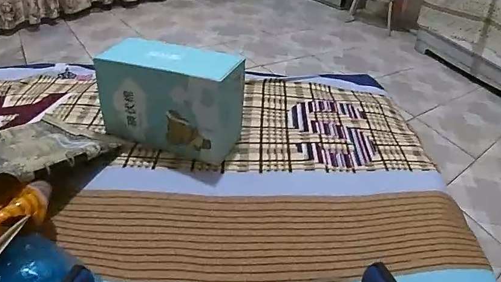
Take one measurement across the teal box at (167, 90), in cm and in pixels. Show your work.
Actual span ≈ 8.1 cm
Endpoints: (157, 149), (176, 45)
Apparent span = √((176 - 157)² + (149 - 45)²) = 106 px
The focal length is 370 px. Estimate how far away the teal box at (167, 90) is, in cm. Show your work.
Distance = focal length × actual span / apparent span = 370 × 8.1 / 106 = 28.3 cm
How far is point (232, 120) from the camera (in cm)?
27.8
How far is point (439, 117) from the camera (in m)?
1.33
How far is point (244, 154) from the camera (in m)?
0.29
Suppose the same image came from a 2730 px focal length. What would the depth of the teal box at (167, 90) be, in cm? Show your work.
Distance = focal length × actual span / apparent span = 2730 × 8.1 / 106 = 208.6 cm
